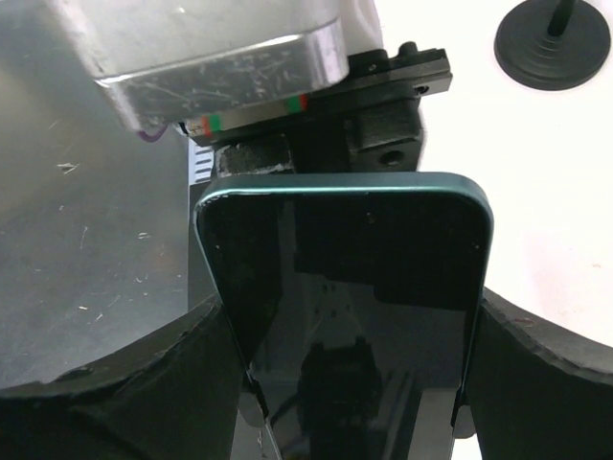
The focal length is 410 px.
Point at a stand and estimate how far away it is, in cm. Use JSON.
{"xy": [554, 40], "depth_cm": 42.0}
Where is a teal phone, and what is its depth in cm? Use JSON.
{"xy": [345, 253], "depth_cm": 10.6}
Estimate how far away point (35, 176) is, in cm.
48.1
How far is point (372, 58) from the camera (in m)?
0.12
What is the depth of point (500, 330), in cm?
9.8
